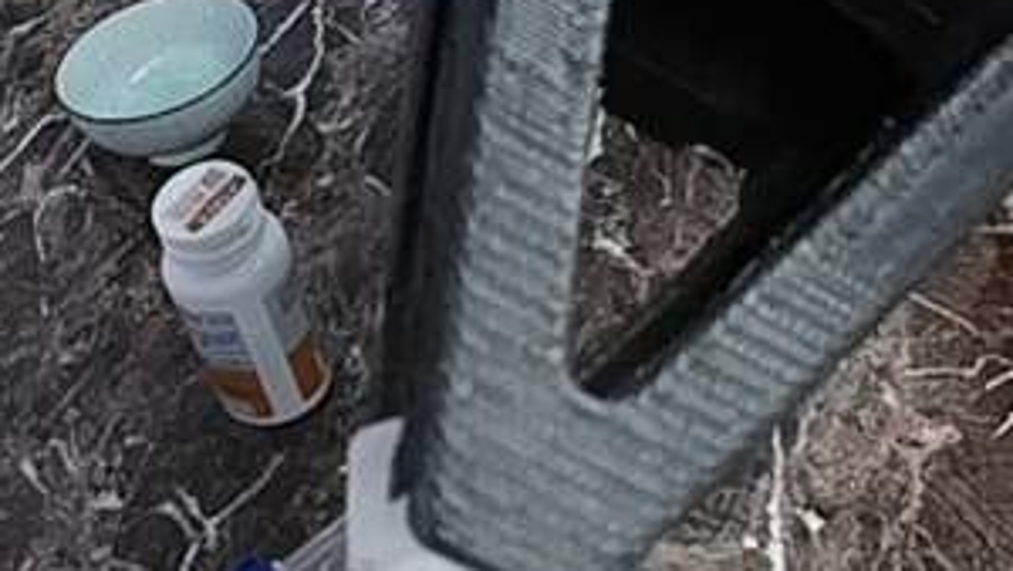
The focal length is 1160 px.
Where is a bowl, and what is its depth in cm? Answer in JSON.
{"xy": [126, 86], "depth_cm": 58.6}
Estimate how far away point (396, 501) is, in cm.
8.7
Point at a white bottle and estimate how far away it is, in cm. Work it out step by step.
Position in the image: (231, 275)
Opposite edges: (179, 314), (294, 275)
Span in pixels = √((294 − 179)² + (314 − 275)²) = 121 px
Physical span ≈ 4.6 cm
Depth = focal length × physical span / span in pixels = 1160 × 4.6 / 121 = 44.1 cm
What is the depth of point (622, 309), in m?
0.49
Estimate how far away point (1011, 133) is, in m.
0.09
